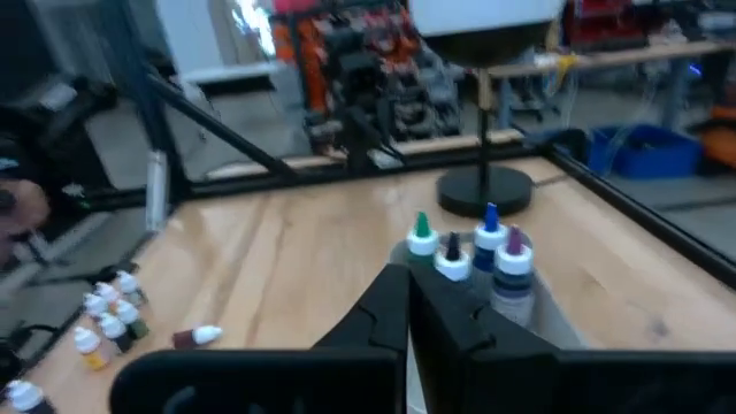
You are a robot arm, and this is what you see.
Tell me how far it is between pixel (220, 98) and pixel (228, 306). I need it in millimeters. 4185 mm
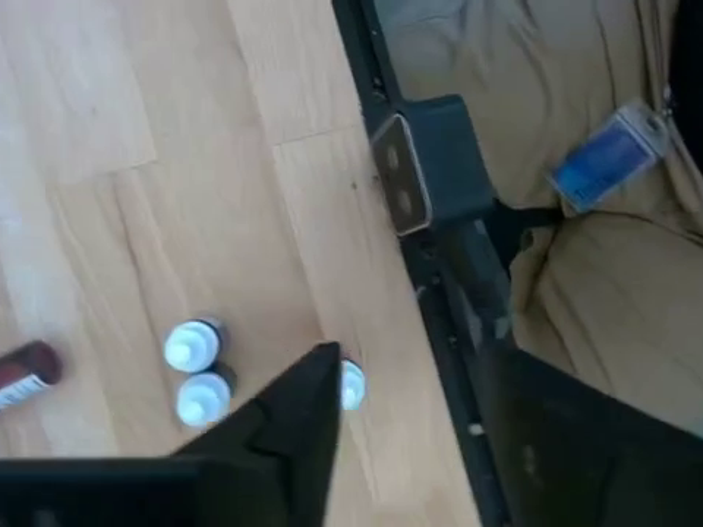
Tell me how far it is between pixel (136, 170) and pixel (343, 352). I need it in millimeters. 115 mm
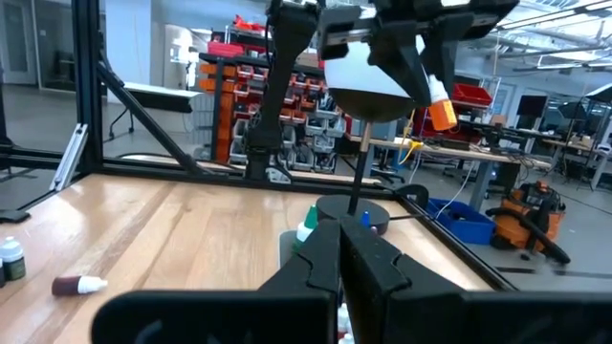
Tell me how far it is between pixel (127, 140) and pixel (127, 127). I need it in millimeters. 517 mm
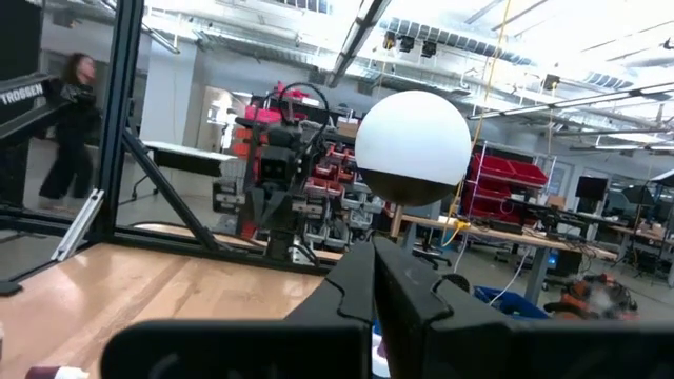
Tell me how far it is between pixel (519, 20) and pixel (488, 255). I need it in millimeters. 2857 mm
